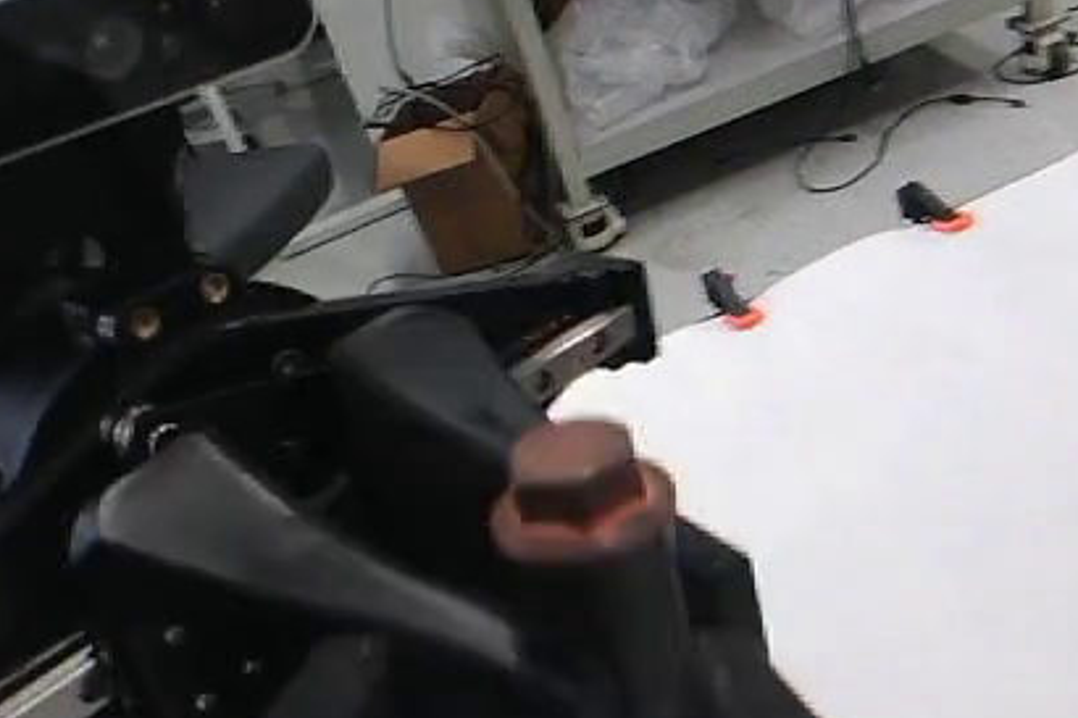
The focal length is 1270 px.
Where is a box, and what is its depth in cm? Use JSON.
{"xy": [464, 190], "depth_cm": 271.7}
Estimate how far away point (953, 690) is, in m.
0.473
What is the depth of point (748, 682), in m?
0.098
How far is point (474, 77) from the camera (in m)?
2.888
